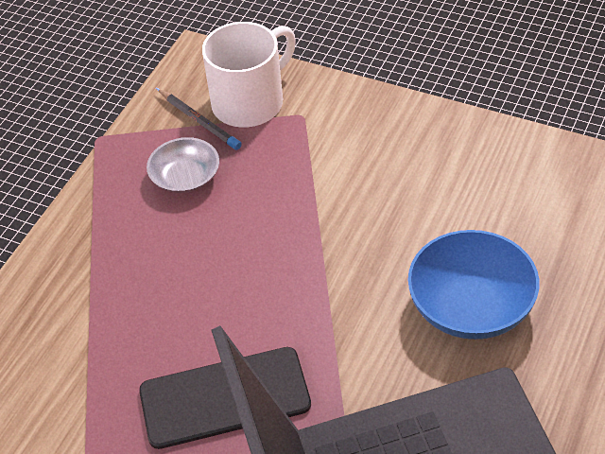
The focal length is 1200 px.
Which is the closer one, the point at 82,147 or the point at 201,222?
the point at 201,222

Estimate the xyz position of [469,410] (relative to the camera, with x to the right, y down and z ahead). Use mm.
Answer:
(149, 163, 1069)

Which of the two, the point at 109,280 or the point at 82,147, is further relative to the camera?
the point at 82,147

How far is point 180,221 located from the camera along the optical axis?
1251mm

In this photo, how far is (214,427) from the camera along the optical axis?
107.8cm

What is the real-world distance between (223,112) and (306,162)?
4.46 inches

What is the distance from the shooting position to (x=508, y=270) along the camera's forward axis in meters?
1.167

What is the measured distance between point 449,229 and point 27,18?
1.541 metres

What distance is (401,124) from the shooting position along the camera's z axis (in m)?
1.327

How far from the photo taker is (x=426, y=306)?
45.18 inches

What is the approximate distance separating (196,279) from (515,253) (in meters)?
0.317

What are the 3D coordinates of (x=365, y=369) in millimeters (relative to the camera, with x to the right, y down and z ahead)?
(59, 133, 1122)

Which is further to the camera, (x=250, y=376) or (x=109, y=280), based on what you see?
(x=109, y=280)

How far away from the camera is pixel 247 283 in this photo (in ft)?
3.913

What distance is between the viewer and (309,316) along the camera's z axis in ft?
3.811

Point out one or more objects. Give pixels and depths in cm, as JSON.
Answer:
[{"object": "bowl", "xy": [182, 165], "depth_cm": 129.8}, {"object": "mug", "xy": [250, 86], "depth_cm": 129.0}]

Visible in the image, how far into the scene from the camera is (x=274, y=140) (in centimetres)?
131.9

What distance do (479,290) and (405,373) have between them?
0.119 meters
